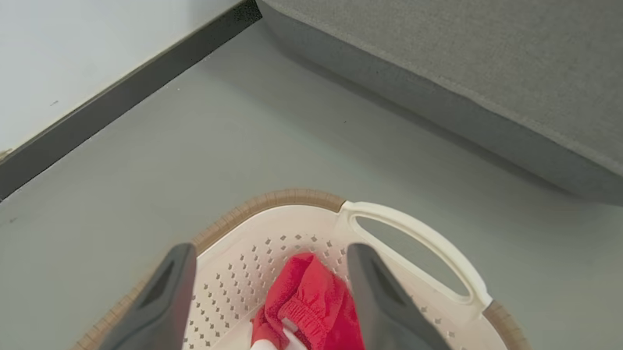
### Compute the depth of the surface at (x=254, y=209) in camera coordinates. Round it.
I'd estimate 0.27 m.

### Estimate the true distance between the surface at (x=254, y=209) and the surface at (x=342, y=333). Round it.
Roughly 0.12 m in a straight line.

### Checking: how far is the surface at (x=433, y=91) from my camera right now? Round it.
Close to 0.43 m.

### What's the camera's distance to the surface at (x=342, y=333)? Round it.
About 0.30 m.

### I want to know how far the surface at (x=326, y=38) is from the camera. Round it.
Estimated at 0.47 m.

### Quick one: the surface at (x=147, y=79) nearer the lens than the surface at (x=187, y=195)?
no

